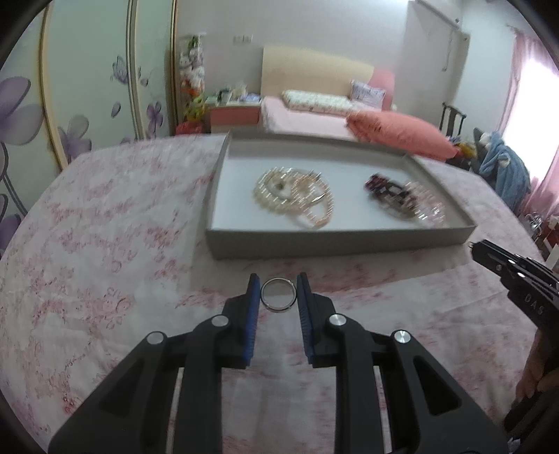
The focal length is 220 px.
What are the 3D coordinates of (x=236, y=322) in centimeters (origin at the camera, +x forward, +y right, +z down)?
(7.9, -1.7, 3.8)

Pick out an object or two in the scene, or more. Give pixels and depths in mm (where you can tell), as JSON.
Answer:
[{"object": "pink floral cloth", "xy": [105, 262], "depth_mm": 152}, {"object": "silver ring", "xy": [278, 294]}, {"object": "grey tray", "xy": [335, 243], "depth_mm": 172}]

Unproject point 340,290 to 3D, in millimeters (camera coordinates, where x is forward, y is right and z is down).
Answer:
(163, 50, 50)

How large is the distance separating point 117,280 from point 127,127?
1390 mm

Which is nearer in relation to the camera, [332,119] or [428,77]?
[332,119]

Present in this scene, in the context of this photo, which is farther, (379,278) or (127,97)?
(127,97)

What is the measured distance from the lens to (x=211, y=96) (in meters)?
1.73

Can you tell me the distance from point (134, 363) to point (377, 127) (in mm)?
1371

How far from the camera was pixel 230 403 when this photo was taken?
0.10 m

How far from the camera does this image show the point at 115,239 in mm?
172

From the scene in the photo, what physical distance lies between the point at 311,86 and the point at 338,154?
1.99m

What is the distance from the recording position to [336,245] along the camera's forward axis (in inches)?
6.90

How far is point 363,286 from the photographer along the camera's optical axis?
6.59 inches

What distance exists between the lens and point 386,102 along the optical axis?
192.8cm

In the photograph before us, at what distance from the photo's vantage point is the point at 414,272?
0.591ft

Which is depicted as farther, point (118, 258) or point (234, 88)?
point (234, 88)

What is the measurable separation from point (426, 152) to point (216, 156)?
1.38 m

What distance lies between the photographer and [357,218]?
22.8 cm
